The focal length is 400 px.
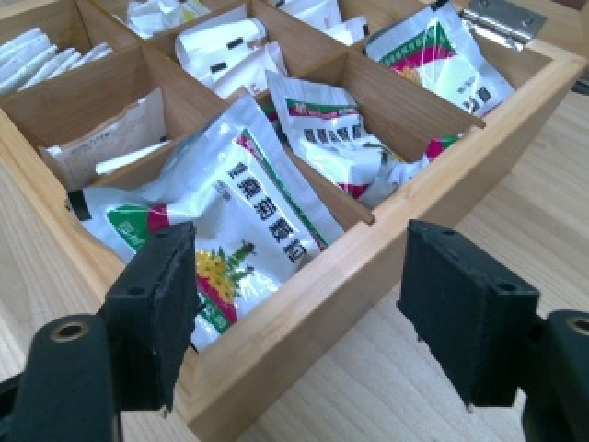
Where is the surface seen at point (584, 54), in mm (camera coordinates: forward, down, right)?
(197, -78, 136)

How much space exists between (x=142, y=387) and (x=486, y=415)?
0.16m

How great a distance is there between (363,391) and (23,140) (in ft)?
0.56

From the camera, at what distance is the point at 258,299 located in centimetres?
14.0

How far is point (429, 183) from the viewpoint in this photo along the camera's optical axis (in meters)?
0.14

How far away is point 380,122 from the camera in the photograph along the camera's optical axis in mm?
198

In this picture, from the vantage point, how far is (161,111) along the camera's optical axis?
0.20m

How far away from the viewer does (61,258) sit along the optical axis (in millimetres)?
198

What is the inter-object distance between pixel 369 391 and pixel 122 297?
0.452 feet

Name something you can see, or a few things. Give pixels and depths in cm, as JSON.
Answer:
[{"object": "pale wooden box", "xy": [356, 267], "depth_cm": 12.2}]

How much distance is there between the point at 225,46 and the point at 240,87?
26mm

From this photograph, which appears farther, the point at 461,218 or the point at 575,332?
the point at 461,218

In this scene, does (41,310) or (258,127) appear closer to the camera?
(258,127)

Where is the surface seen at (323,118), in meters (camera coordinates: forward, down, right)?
(0.179, -0.045, 0.012)

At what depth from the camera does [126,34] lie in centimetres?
19.0

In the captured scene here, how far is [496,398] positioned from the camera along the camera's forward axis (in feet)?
0.25

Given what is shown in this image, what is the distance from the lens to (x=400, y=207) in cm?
13.6

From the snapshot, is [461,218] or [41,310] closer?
[41,310]
